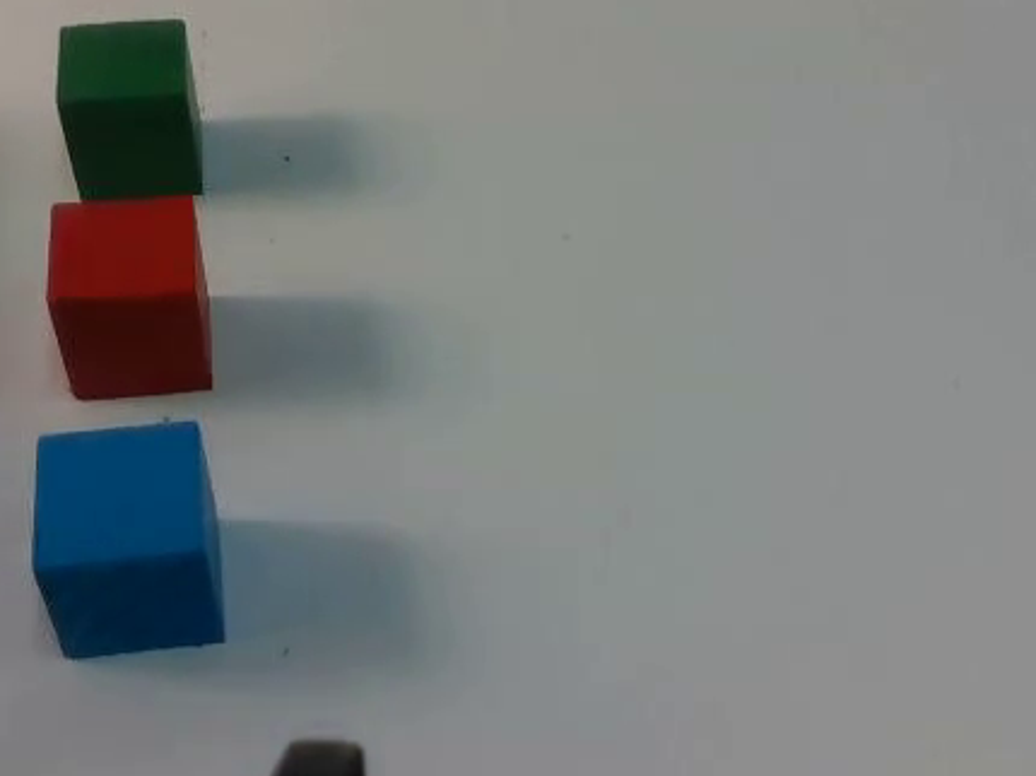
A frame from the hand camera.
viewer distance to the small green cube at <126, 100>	0.550 metres.
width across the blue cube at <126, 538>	0.051 metres.
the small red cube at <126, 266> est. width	0.051 metres.
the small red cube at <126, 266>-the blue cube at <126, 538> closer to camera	The blue cube.
